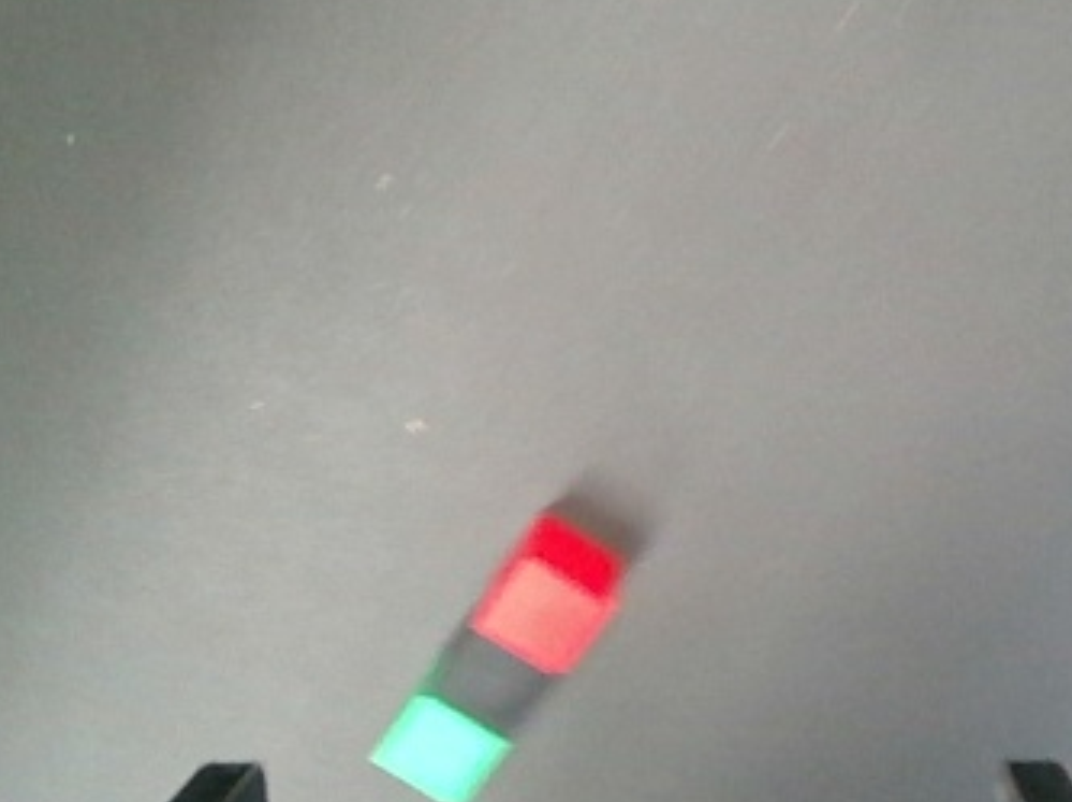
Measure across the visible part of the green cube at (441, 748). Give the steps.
True size ≈ 3.2 cm
Edge pixels: (419, 787), (462, 715)
Size in the image = √((462 − 419)² + (787 − 715)²) = 84 px
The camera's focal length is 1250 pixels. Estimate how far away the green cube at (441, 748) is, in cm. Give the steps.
Distance from the camera = focal length × true size / size in the image = 1250 × 3.2 / 84 = 47.6 cm
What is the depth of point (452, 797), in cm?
47.4
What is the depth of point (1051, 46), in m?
0.403
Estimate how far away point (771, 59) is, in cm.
40.6
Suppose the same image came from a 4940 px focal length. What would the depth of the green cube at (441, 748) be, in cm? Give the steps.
Distance from the camera = focal length × true size / size in the image = 4940 × 3.2 / 84 = 188.2 cm
